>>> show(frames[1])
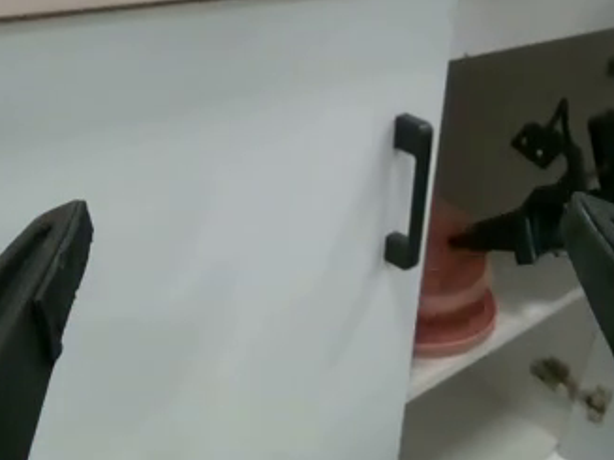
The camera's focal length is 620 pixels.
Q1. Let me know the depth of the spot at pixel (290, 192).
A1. around 33.2 cm

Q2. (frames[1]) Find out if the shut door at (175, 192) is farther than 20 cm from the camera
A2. yes

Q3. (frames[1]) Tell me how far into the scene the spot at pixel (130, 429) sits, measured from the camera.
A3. around 32.0 cm

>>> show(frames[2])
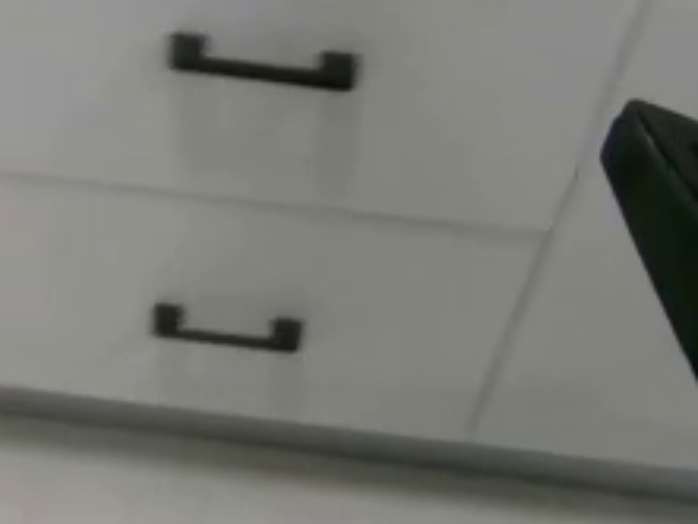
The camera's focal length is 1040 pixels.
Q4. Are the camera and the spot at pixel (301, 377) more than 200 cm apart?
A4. no

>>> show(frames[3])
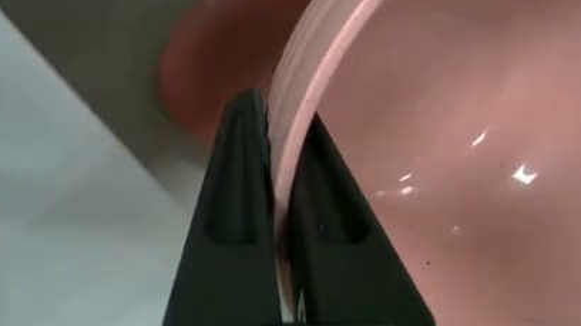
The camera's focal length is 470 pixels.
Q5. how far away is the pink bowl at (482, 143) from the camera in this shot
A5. around 18.3 cm

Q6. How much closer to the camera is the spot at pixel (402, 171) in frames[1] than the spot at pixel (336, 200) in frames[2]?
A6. 24.6 cm

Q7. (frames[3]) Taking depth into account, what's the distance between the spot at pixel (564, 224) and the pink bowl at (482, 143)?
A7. around 3.9 cm

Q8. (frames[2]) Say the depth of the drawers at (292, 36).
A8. around 55.8 cm

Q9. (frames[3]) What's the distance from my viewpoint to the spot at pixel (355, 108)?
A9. around 15.9 cm

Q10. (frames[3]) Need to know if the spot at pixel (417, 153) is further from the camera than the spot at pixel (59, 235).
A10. yes

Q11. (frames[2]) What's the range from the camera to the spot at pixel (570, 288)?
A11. around 69.4 cm

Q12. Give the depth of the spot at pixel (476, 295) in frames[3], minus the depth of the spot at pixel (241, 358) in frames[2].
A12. -55.5 cm

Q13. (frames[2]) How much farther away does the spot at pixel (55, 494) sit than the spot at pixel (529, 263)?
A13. around 12.8 cm

